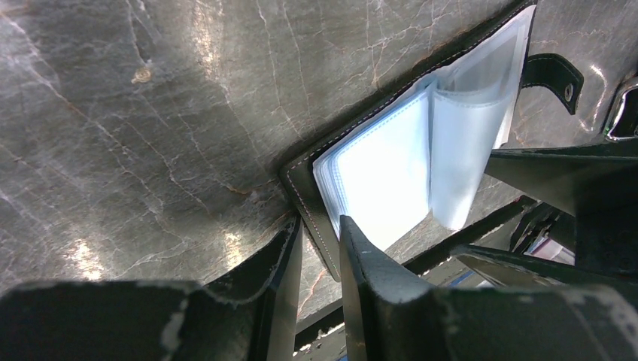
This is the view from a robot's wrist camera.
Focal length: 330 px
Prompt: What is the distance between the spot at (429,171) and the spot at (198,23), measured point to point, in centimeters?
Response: 13.3

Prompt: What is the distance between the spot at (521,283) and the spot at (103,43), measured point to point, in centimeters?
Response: 18.2

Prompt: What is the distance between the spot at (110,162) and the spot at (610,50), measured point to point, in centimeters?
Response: 36.2

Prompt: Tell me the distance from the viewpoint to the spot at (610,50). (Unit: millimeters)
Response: 269

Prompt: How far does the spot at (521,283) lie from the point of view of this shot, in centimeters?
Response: 15.1

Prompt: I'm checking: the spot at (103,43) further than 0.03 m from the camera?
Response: yes

